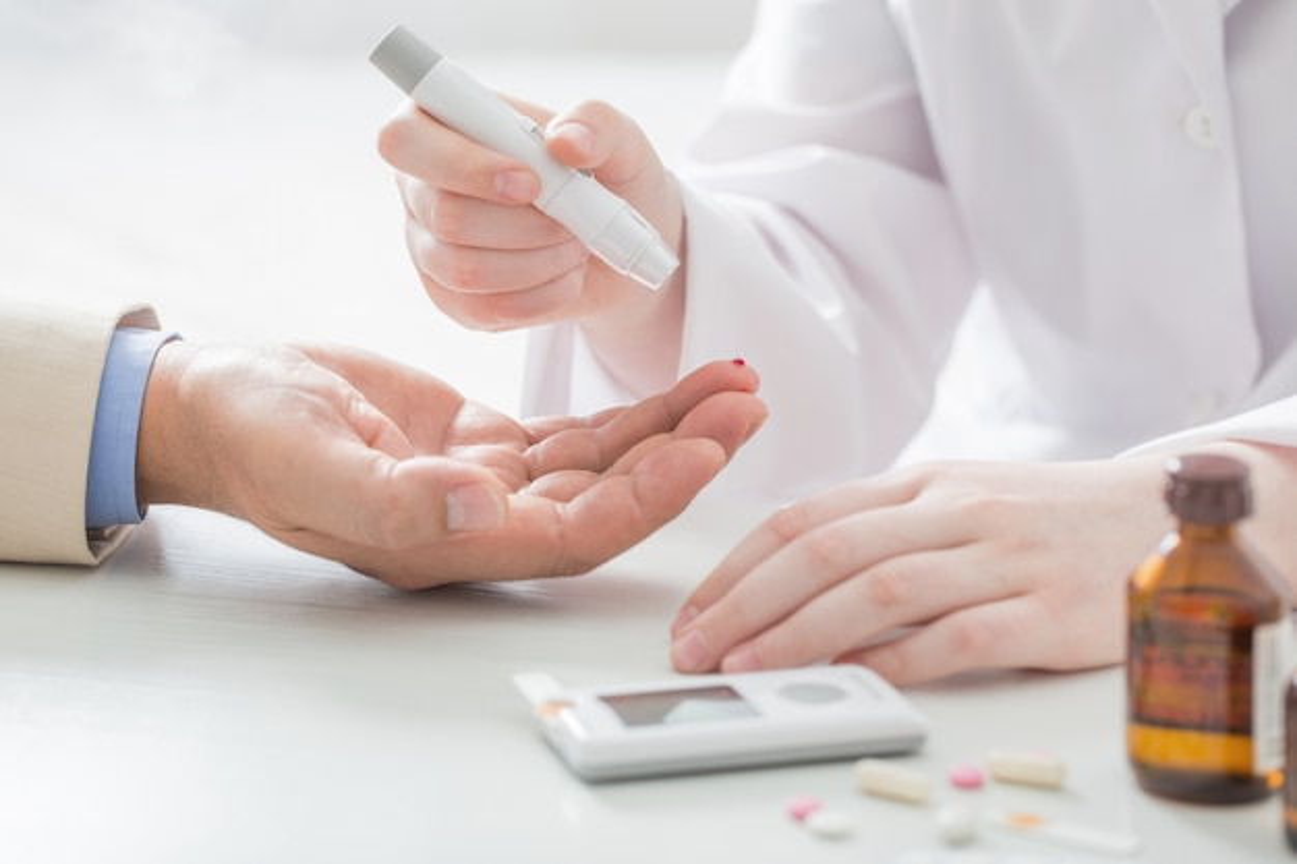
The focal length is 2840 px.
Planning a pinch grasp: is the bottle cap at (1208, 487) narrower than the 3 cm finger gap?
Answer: Yep
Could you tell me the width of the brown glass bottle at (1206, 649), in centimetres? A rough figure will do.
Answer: 4 cm or so.
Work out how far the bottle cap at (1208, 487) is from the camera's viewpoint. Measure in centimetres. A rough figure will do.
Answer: 63 cm.
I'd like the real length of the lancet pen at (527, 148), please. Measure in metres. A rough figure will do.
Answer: Around 0.11 m long.
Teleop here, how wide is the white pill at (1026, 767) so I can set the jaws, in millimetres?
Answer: Somewhere near 8 mm.
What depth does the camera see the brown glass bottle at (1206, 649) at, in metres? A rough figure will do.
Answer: About 0.63 m from the camera.
